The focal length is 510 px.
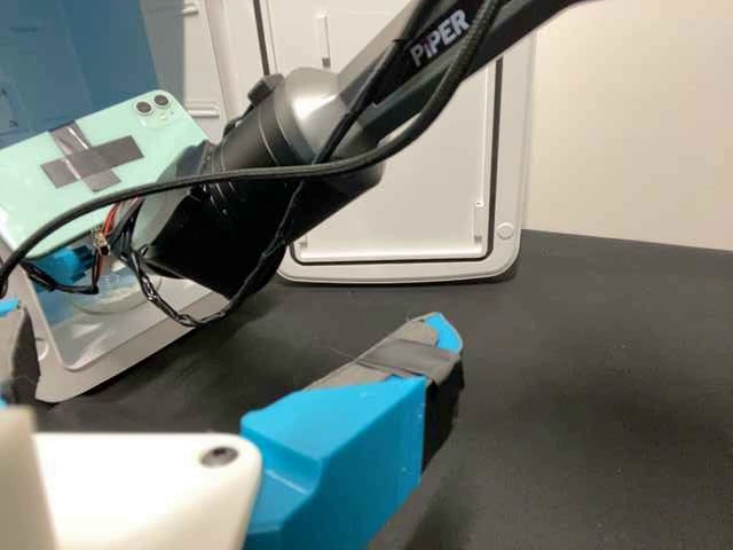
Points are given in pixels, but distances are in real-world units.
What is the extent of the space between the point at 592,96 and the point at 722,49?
11.5cm

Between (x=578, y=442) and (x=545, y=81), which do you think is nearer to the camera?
(x=578, y=442)

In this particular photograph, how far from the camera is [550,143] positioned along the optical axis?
0.596m

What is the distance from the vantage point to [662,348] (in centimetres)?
41.3

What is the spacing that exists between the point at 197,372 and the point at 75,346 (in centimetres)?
10.4

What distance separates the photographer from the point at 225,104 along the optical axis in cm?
48.3

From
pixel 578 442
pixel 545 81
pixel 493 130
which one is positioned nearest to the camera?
pixel 578 442

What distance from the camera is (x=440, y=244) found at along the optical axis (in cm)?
52.0

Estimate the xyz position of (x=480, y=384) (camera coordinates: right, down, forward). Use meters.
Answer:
(0.088, 0.082, 0.389)

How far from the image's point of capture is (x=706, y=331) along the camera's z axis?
0.430m

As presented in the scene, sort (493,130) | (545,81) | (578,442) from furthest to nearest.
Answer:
(545,81), (493,130), (578,442)

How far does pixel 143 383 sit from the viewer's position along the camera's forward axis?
42.2cm

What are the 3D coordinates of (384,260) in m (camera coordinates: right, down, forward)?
(0.021, -0.017, 0.530)

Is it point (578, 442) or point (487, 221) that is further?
point (487, 221)

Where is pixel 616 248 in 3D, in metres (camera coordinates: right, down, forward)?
(0.287, -0.033, 0.588)

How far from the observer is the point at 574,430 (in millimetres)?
340

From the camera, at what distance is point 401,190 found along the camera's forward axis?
1.644 feet

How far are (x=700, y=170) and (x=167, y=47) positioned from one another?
541 millimetres

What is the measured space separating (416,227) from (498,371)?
0.581ft

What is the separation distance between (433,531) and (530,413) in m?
0.118

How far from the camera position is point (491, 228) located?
0.502 metres

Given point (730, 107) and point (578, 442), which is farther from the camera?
point (730, 107)

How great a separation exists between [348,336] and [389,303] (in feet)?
0.228
